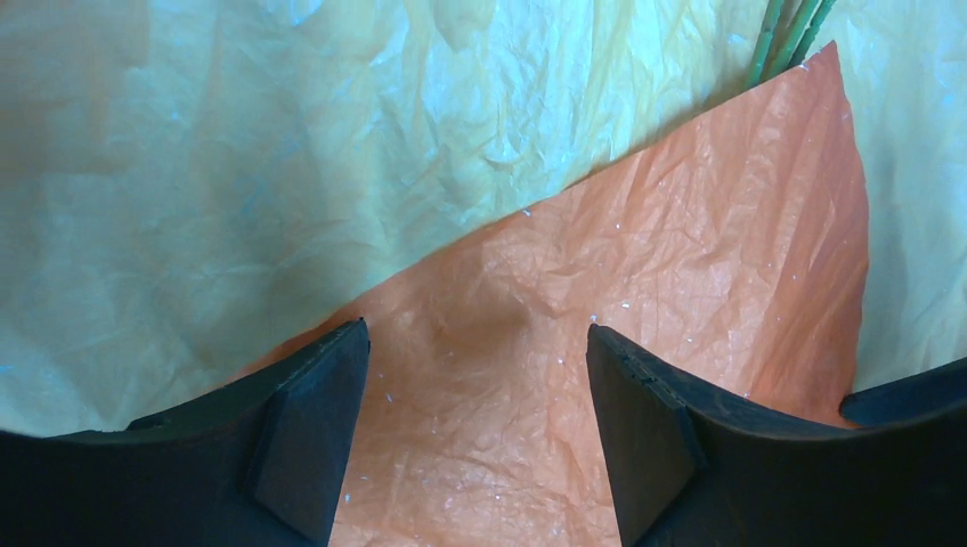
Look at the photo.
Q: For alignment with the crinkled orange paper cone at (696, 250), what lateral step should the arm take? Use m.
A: 0.092 m to the right.
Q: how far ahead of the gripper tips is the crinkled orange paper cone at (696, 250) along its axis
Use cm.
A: 5.6 cm.
